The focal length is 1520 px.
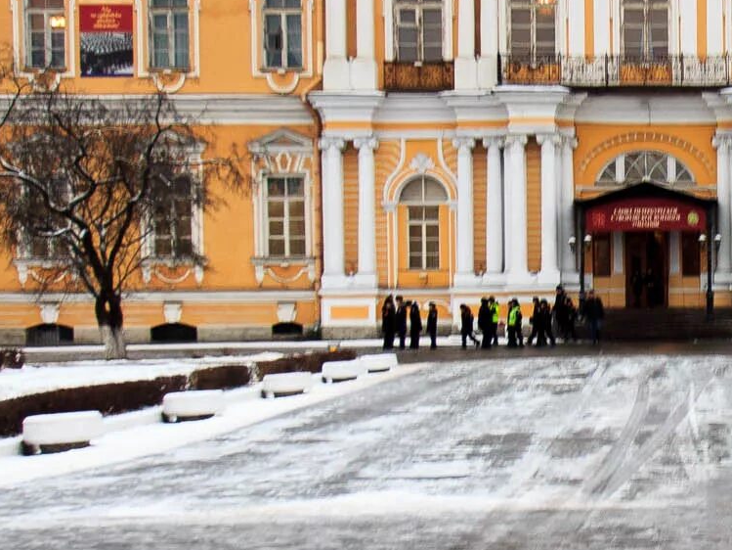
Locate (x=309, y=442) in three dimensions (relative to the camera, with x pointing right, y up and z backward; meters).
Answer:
(-0.56, -1.77, -16.71)

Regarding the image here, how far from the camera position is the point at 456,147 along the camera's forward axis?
1432 inches

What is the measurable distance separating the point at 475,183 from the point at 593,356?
811 centimetres

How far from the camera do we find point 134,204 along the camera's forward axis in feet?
98.5

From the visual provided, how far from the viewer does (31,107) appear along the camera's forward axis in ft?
106

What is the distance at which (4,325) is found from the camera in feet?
125

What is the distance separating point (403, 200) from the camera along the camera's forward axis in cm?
3690

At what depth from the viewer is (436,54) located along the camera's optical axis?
36.8 m

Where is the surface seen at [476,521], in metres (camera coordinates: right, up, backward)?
(0.83, -1.81, -11.39)

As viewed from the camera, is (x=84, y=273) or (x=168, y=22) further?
(x=168, y=22)

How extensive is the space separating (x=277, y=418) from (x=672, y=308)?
59.9ft

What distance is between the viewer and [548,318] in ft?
109

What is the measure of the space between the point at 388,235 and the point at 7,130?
29.5 ft

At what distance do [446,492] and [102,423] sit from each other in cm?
664

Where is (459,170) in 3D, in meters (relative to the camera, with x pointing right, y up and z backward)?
(2.25, 2.48, -36.40)

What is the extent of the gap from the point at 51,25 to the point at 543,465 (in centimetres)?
2692

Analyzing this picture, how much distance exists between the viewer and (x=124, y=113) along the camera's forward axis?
3435 centimetres

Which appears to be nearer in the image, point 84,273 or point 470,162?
point 84,273

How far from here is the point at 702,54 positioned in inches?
1399

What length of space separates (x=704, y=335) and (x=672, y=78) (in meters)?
6.17

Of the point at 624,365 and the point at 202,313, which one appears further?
the point at 202,313
